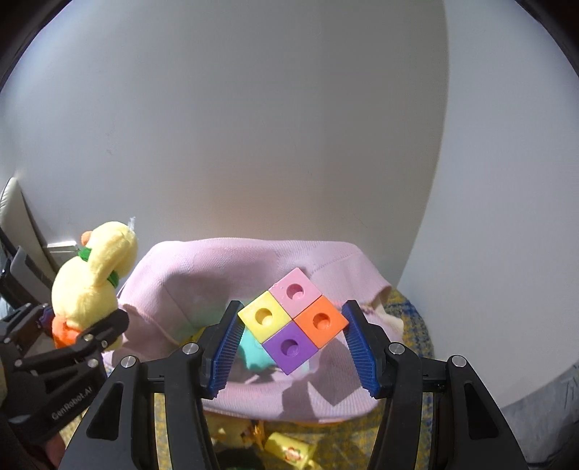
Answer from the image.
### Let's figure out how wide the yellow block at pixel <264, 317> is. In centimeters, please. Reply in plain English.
roughly 1.9 cm

